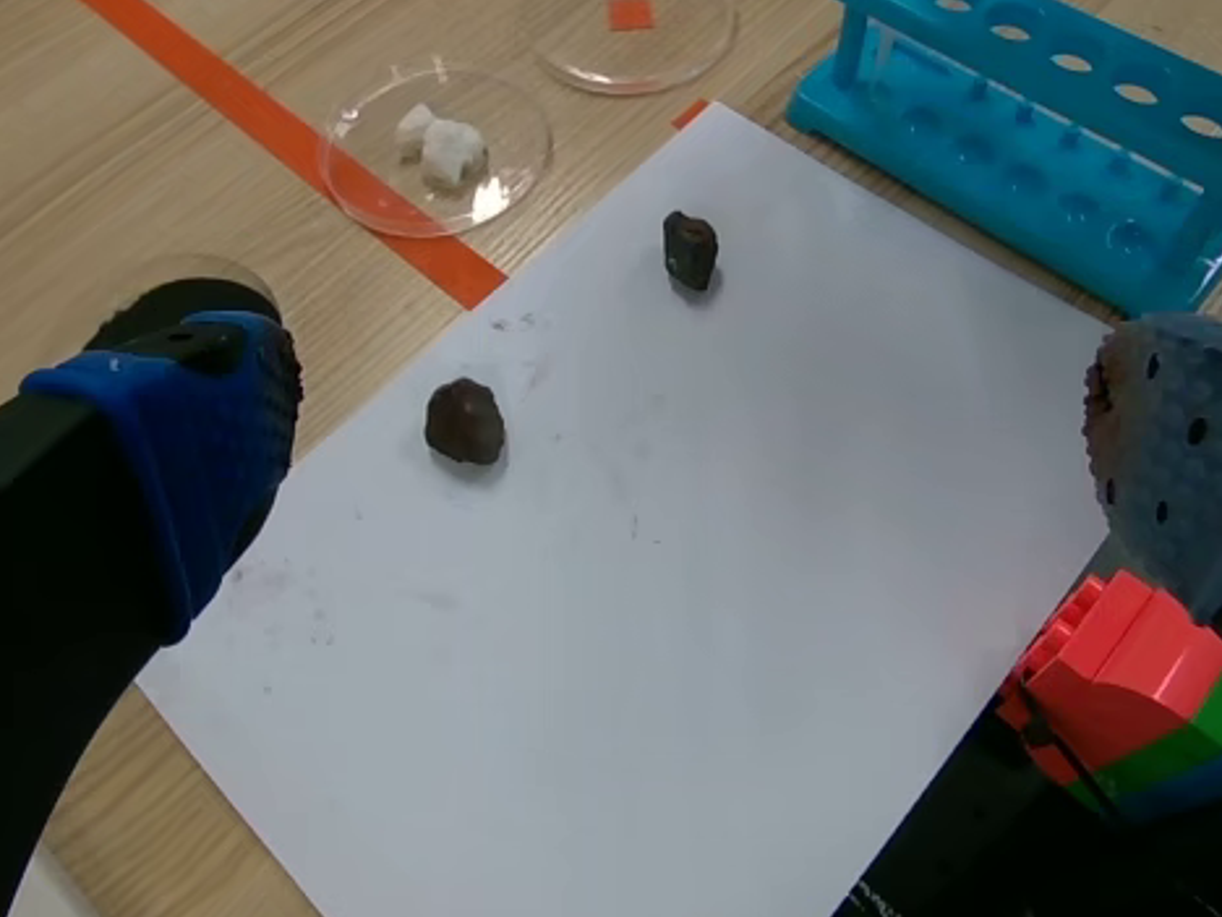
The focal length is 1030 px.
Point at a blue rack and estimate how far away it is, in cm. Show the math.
Location: (1035, 155)
Edge pixels: (974, 221), (1088, 16)
Size in the image = √((1088 - 974)² + (221 - 16)²) = 235 px
True size ≈ 7.6 cm
Depth = focal length · true size / size in the image = 1030 · 7.6 / 235 = 33.3 cm
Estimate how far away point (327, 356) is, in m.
0.37
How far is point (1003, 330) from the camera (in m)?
0.35
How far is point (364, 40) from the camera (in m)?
0.46
